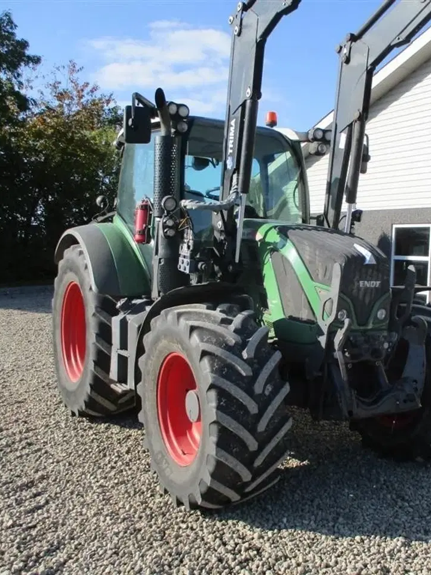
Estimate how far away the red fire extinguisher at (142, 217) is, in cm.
453.1
